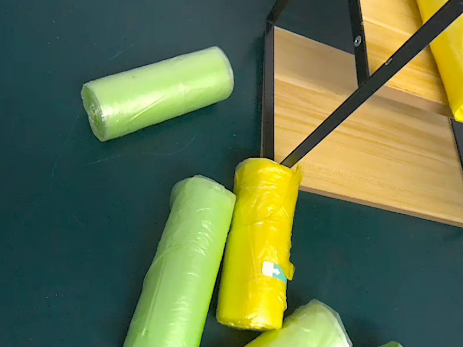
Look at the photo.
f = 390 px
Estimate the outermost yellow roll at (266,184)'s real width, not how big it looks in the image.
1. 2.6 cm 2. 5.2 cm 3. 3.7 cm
2
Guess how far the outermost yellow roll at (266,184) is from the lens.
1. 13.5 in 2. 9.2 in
1
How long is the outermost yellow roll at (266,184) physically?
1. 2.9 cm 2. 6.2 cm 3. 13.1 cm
3
